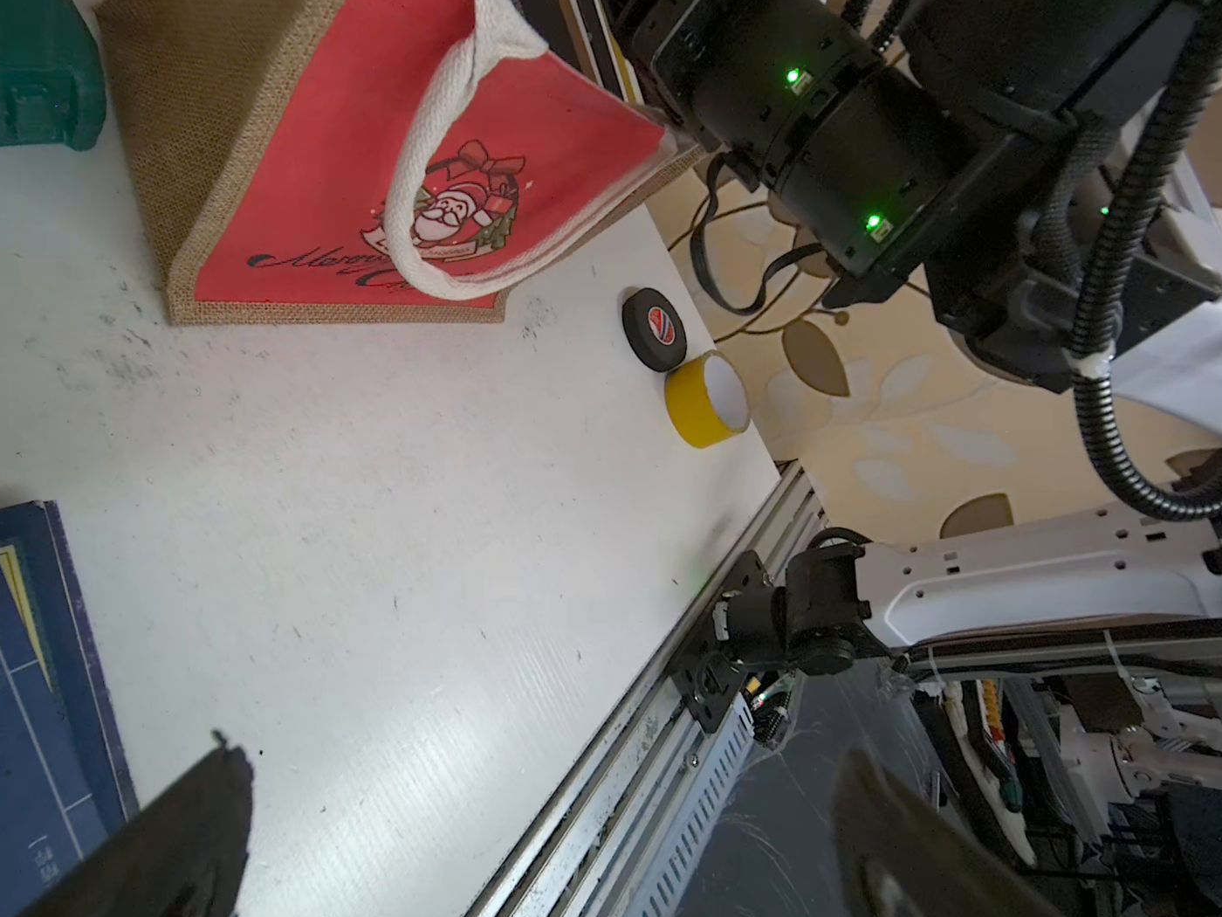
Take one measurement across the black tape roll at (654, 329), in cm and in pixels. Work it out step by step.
Physical span ≈ 8.9 cm
Opposite edges: (633, 292), (675, 369)
Span in the image = sqrt((675 - 633)^2 + (369 - 292)^2) = 88 px
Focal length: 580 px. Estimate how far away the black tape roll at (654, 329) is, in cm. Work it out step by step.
Depth = focal length * physical span / span in the image = 580 * 8.9 / 88 = 58.7 cm
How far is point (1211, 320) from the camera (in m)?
0.21
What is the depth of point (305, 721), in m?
0.31
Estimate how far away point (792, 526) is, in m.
0.73
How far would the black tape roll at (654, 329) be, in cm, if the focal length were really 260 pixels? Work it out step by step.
Depth = focal length * physical span / span in the image = 260 * 8.9 / 88 = 26.3 cm
